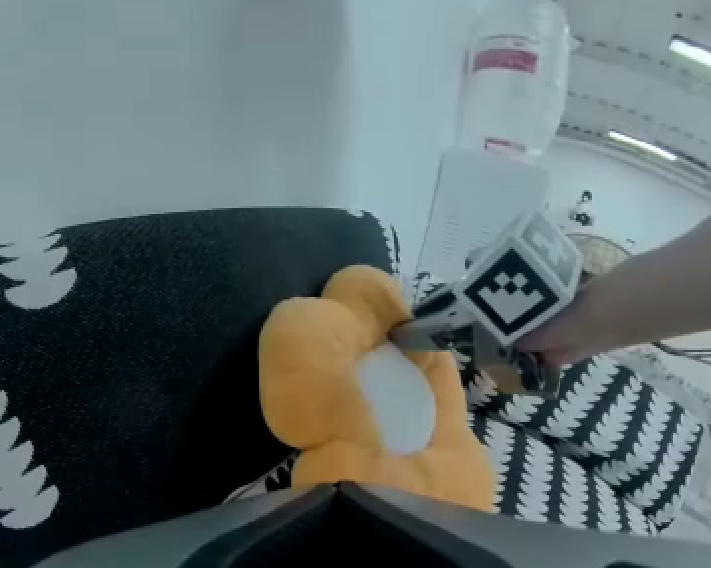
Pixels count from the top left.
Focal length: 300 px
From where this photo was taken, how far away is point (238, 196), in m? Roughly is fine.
Close to 0.32 meters.
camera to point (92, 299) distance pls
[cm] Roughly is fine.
Roughly 17 centimeters.
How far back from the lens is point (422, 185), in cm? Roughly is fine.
75 centimeters or so.
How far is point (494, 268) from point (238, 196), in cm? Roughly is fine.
approx 27 centimeters
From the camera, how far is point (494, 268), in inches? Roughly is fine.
Looks like 8 inches.
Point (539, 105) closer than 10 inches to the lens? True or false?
False.
